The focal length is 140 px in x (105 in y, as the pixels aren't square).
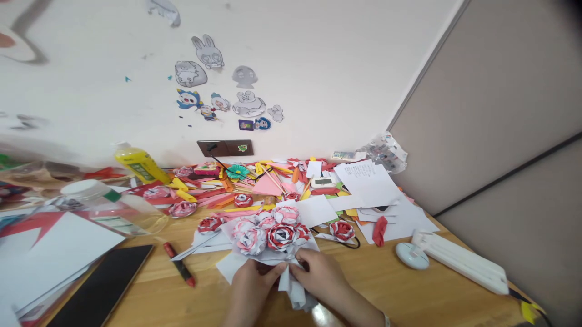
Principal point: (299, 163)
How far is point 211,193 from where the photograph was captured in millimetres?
453

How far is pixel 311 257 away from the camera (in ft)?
0.864

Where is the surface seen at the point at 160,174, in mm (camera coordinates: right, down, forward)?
(-444, 48, 463)

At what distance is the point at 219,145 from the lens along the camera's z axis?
0.498 meters

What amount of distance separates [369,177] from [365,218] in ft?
0.605

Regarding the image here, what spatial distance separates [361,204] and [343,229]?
0.395 ft

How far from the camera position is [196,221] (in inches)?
15.26

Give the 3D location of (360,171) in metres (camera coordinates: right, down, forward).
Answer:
(0.223, 0.041, 0.528)

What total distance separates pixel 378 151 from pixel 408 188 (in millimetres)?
207

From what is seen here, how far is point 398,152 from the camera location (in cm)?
51.2

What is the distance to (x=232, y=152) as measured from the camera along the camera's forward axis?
528 mm

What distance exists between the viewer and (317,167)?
1.815 ft

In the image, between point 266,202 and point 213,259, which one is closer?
point 213,259

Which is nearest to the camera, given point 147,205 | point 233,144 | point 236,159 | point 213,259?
point 213,259

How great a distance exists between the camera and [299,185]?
49.9cm

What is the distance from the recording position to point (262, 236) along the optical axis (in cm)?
25.0

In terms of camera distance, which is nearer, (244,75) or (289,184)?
(244,75)

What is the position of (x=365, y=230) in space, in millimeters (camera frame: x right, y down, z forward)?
(170, 235, 375)

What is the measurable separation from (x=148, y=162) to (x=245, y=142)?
0.278 meters

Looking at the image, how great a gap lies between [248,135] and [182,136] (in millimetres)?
200

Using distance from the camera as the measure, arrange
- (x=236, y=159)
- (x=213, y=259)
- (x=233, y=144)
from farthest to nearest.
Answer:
(x=236, y=159), (x=233, y=144), (x=213, y=259)

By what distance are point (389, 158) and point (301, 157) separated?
34.5 cm
